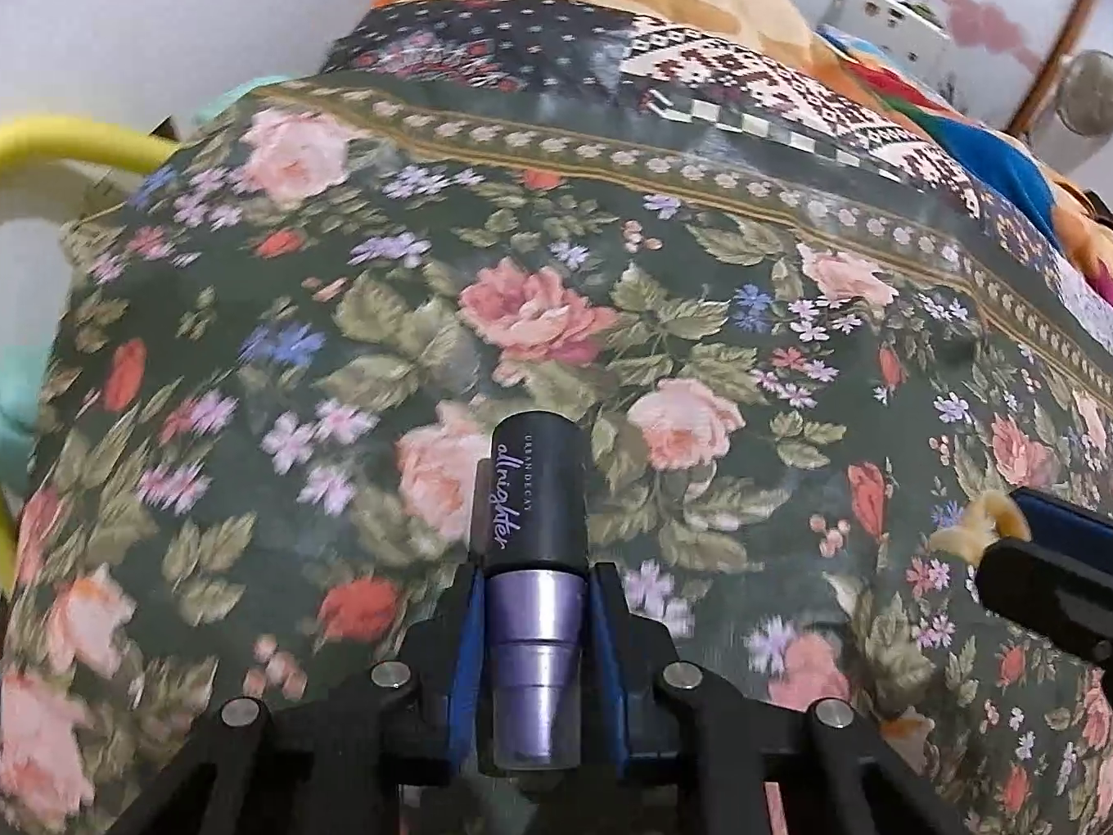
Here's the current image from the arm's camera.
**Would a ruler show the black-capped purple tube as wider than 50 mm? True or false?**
False

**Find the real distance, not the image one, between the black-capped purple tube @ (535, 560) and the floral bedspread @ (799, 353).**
~140 mm

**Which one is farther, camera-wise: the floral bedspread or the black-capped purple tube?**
The floral bedspread

